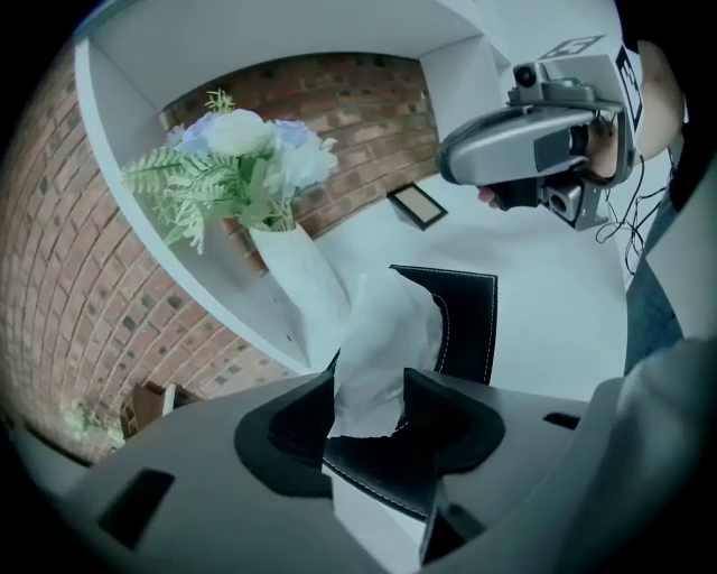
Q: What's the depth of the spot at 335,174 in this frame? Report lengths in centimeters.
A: 40.3 centimeters
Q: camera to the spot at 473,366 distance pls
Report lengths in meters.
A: 0.108 meters
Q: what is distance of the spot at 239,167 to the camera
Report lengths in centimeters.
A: 8.5 centimeters
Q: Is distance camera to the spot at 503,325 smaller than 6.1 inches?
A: no
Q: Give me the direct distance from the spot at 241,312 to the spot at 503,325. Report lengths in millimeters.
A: 404 millimeters
